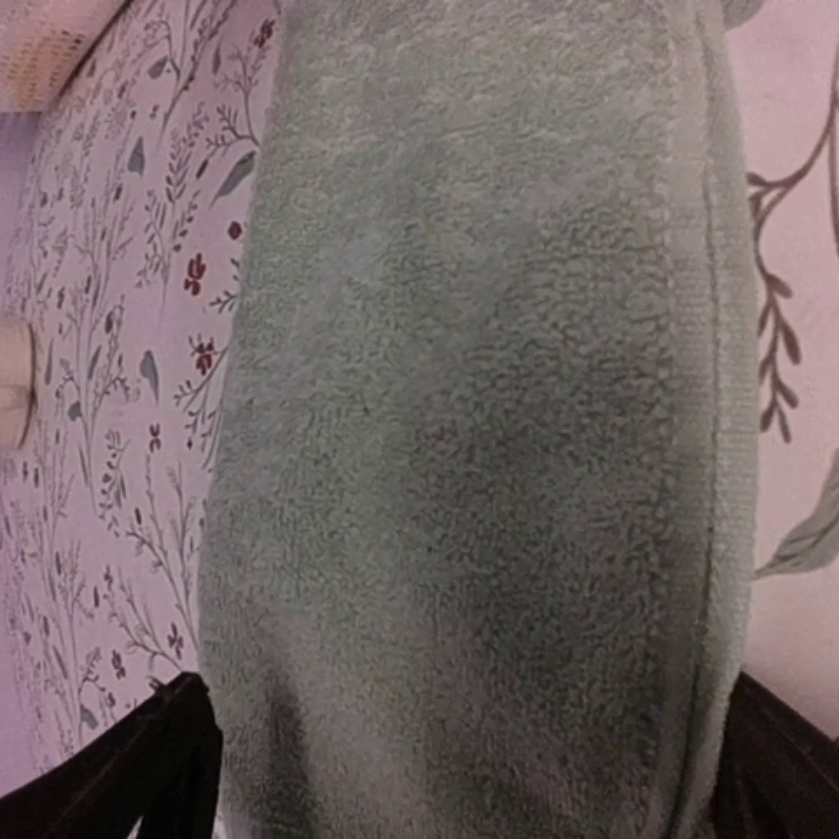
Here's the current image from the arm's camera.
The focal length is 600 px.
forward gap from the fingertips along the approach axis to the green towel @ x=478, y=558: 0.028 meters
